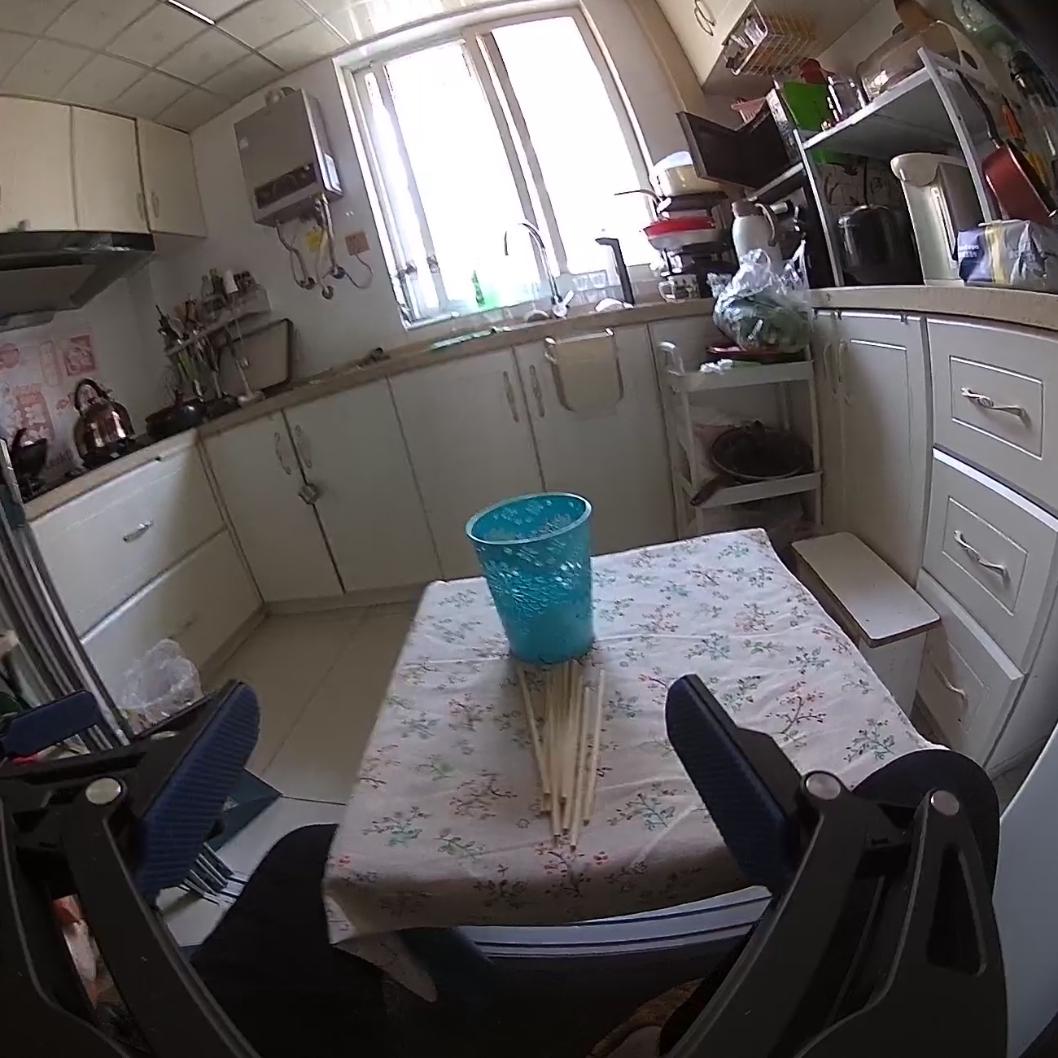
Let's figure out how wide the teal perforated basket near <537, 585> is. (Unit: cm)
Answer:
11.0cm
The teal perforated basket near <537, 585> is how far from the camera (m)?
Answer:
0.490m
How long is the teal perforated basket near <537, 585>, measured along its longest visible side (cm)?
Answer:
19.2cm
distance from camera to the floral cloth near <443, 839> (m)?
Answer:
0.347m
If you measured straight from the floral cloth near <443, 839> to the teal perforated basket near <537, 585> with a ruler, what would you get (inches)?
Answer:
10.1in
